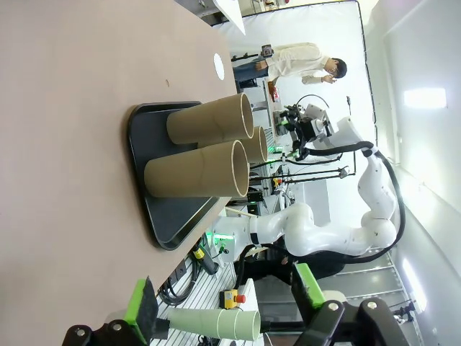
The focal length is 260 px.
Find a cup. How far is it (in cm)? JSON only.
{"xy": [221, 120], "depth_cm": 45.6}
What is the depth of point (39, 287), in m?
0.21
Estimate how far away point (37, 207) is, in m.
0.23
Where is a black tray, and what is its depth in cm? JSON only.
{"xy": [171, 218], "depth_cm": 48.8}
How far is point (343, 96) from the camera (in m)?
3.21
